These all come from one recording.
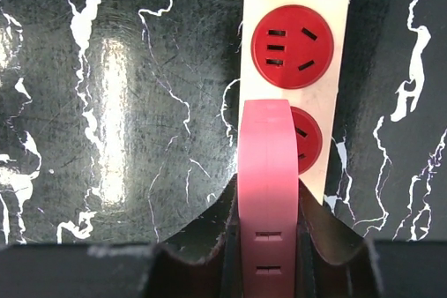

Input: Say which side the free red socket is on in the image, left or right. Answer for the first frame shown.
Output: Right
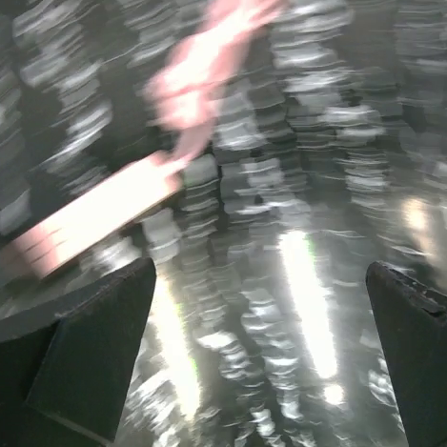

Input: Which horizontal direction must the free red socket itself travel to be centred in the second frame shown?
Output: Right
